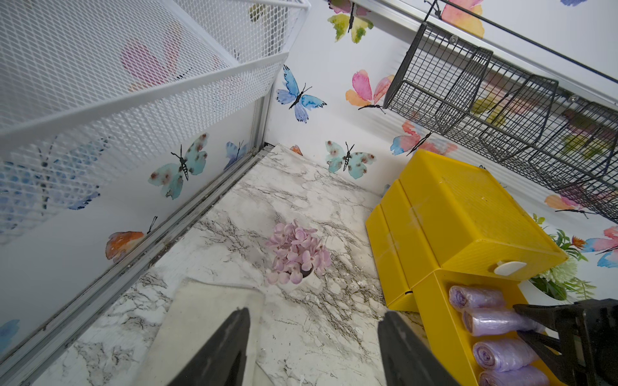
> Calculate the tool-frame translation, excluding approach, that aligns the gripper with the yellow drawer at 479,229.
right: 0.222 metres, then down: 0.078 metres
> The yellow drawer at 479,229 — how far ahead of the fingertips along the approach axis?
0.175 metres
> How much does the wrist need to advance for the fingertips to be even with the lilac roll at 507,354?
0.116 metres
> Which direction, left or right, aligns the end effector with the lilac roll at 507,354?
right
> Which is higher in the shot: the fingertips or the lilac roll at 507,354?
the fingertips
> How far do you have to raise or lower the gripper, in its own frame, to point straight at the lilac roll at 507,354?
down: 0.237 metres
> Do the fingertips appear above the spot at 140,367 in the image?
yes
